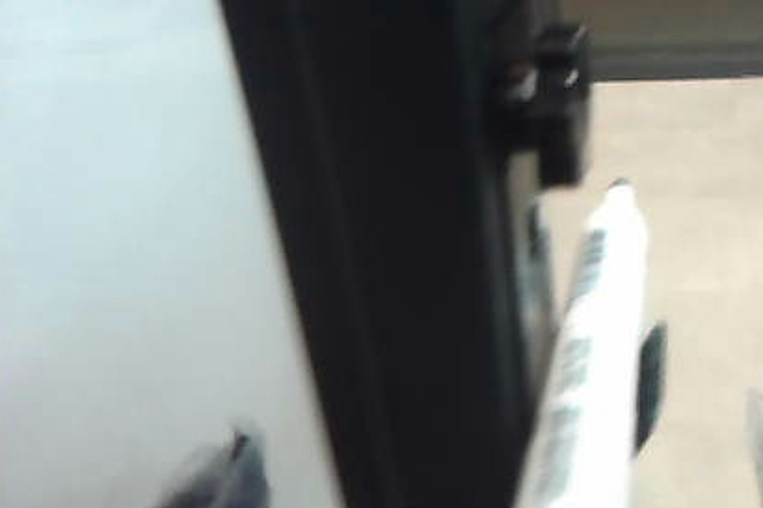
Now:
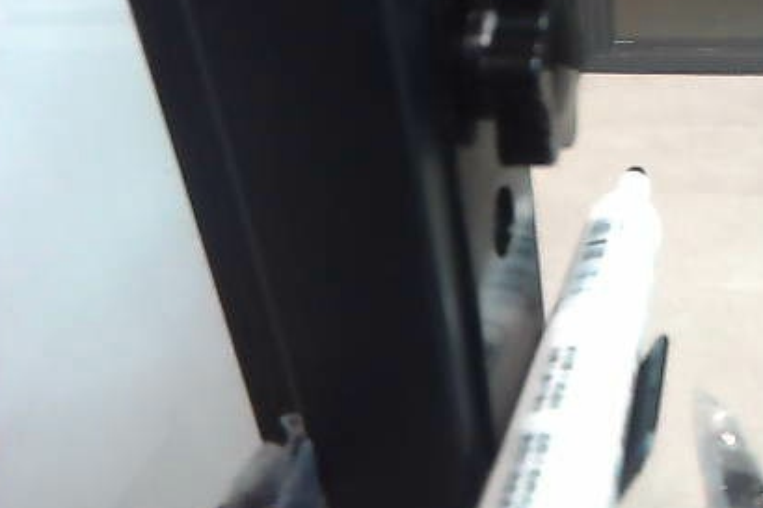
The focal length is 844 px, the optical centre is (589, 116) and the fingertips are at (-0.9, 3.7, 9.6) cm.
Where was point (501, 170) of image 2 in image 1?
[535, 193]
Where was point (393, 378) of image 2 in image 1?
[458, 362]
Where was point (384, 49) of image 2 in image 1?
[462, 102]
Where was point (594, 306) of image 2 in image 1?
[600, 302]
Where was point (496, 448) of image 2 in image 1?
[531, 422]
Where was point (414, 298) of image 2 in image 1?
[474, 297]
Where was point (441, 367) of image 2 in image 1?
[496, 351]
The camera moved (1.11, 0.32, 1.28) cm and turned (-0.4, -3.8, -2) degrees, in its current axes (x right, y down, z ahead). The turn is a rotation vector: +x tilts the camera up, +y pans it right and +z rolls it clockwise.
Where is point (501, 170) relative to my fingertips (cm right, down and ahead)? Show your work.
In image 1: (535, 193)
Lens distortion: small
Corrected for the turn = (535, 193) rotated by (0.4, 3.8, 2) degrees = (589, 186)
Shift in x = 589 − 501 = 88 px
Pixels from centre = 589 − 589 = 0 px
Depth = (focal length × move right − pixels from centre × move ahead) ÷ shift = (844 × 1.11 − 0 × 1.28) ÷ 88 = (936.84 − 0) ÷ 88 = 936.84 ÷ 88 = 10.6 cm
Right of the camera = (x − centre x) × depth ÷ focal length = (501 − 589) × 10.6 ÷ 844 = -1.1 cm
Down from the camera = (y − centre y) × depth ÷ focal length = (170 − 116) × 10.6 ÷ 844 = 0.7 cm
Offset = (right, down, depth) − fingertips = (-1.1, 0.7, 10.6) − (-0.9, 3.7, 9.6) = (-0.2, -3.0, 1.0) cm
Is that point where the fingertips would close? no
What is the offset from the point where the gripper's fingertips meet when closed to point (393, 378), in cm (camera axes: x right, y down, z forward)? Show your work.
In image 1: (458, 362)
Lens distortion: small
Corrected for the turn = (458, 362) rotated by (0.4, 3.8, 2) degrees = (507, 350)
Shift in x = 507 − 393 = 114 px
Pixels from centre = 507 − 589 = -82 px
Depth = (focal length × move right − pixels from centre × move ahead) ÷ shift = (844 × 1.11 − (-82) × 1.28) ÷ 114 = (936.84 − (-104.96)) ÷ 114 = 1041.8 ÷ 114 = 9.1 cm
Right of the camera = (x − centre x) × depth ÷ focal length = (393 − 589) × 9.1 ÷ 844 = -2.1 cm
Down from the camera = (y − centre y) × depth ÷ focal length = (378 − 116) × 9.1 ÷ 844 = 2.8 cm
Offset = (right, down, depth) − fingertips = (-2.1, 2.8, 9.1) − (-0.9, 3.7, 9.6) = (-1.2, -0.9, -0.5) cm
Is that point where the fingertips would close? yes
